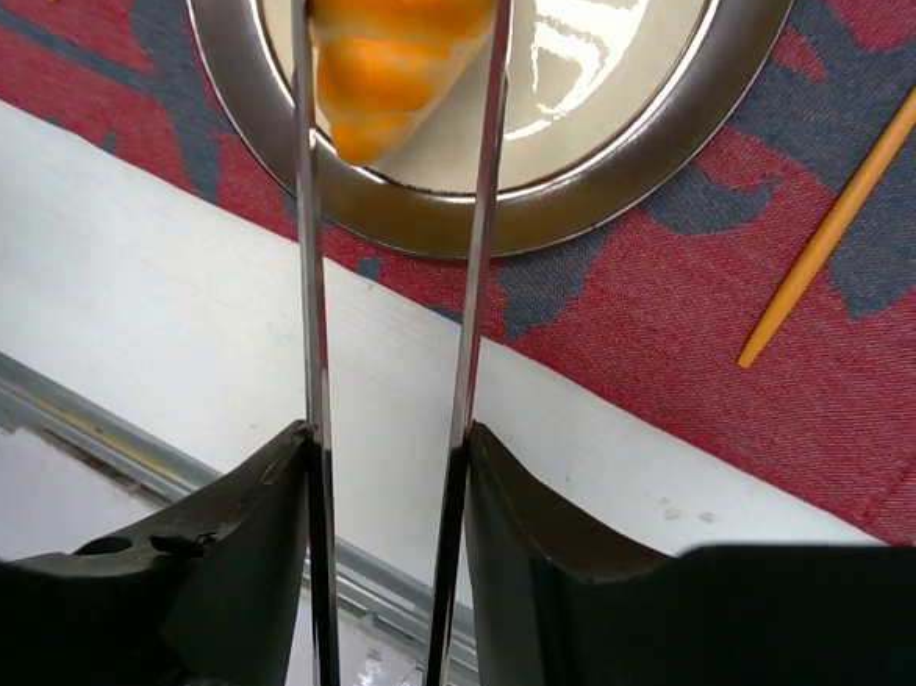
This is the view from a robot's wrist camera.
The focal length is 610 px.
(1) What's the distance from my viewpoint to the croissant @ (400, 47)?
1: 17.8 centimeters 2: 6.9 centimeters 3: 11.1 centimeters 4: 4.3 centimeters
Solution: 1
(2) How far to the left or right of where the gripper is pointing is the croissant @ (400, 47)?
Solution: Right by 0.1 centimeters
